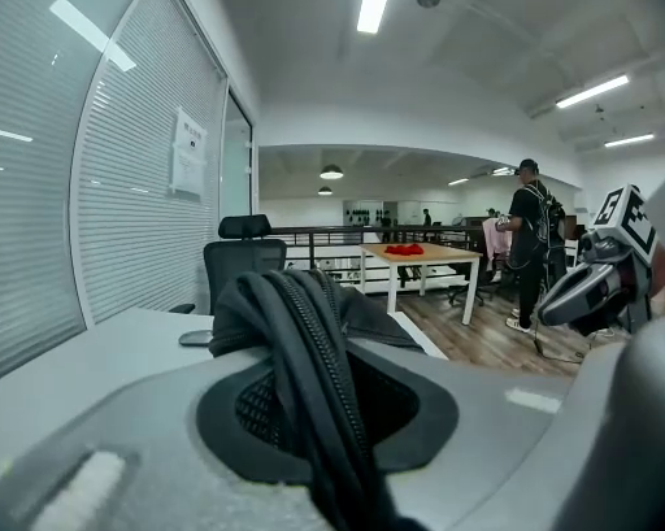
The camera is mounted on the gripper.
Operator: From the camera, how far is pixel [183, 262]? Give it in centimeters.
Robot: Approximately 93.8 centimeters
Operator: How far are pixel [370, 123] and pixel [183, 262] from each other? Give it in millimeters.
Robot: Approximately 2744 millimeters
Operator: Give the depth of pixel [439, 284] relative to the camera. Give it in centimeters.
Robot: Approximately 296.6 centimeters
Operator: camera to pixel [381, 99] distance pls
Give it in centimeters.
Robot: Approximately 220.5 centimeters
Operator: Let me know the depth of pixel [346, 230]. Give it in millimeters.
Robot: Approximately 2890 millimeters
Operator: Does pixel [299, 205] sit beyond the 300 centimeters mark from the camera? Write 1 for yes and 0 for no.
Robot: 1
